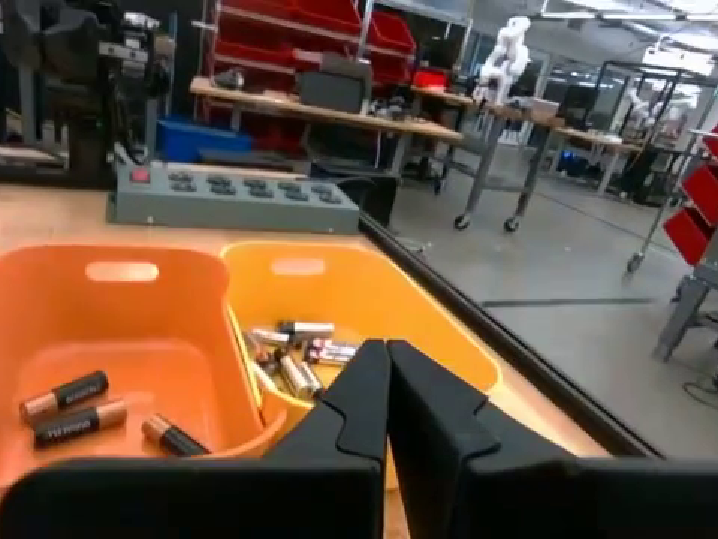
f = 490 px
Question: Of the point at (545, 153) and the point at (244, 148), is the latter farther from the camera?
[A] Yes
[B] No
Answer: B

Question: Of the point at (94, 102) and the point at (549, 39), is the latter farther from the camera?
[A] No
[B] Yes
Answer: B

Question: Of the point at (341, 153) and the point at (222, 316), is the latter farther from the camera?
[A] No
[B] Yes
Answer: A

